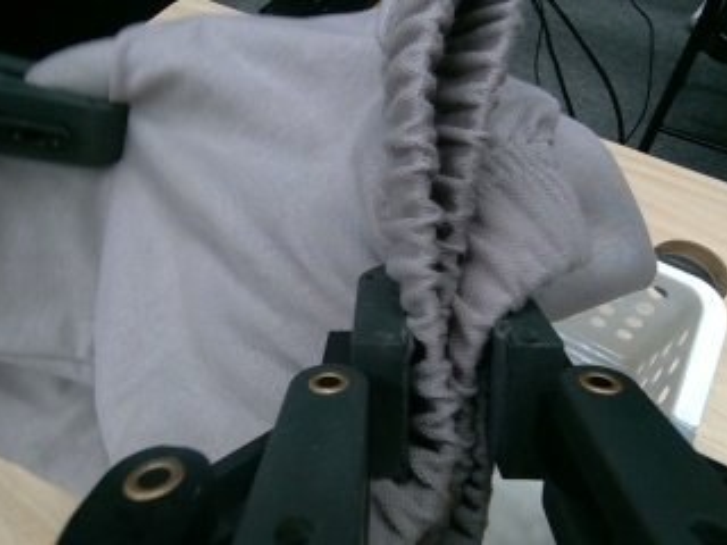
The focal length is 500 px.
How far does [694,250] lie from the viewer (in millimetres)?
310

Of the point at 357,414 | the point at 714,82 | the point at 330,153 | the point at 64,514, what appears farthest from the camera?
the point at 714,82

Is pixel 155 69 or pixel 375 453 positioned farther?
pixel 155 69

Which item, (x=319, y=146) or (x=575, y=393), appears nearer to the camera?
(x=575, y=393)

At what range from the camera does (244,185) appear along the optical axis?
6.19 inches

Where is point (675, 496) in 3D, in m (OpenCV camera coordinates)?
(0.033, 0.023, 0.050)

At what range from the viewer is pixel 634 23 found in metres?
1.413

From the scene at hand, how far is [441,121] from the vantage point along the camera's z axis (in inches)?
3.53

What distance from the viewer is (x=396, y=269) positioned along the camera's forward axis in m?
0.089

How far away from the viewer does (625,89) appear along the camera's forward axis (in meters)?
1.287

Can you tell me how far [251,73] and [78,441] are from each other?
0.151 meters

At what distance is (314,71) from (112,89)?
0.223 ft

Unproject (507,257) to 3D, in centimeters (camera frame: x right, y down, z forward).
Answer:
(2.6, -0.3, 8.7)

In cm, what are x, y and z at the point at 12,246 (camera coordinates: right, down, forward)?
(-12.4, -0.9, 18.1)

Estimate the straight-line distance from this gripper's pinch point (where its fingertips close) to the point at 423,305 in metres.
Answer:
0.028

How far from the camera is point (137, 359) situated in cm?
15.0

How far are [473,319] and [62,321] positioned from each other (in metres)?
0.161

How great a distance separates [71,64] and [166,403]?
0.386 ft

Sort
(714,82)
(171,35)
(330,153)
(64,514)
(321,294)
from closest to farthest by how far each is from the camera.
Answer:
(321,294), (330,153), (171,35), (64,514), (714,82)

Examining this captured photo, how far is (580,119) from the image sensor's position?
125.6 cm

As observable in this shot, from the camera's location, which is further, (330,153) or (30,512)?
(30,512)

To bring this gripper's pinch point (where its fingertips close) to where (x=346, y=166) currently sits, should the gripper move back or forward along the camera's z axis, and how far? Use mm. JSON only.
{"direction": "forward", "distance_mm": 29}

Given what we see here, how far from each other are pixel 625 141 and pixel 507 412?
1335 mm

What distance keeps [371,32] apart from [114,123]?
89mm

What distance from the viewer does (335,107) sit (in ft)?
0.510

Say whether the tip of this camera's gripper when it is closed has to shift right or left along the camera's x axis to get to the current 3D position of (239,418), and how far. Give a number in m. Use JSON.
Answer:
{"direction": "left", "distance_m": 0.045}

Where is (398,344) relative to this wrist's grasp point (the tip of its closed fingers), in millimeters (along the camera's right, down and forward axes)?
(-9, 5, -34)
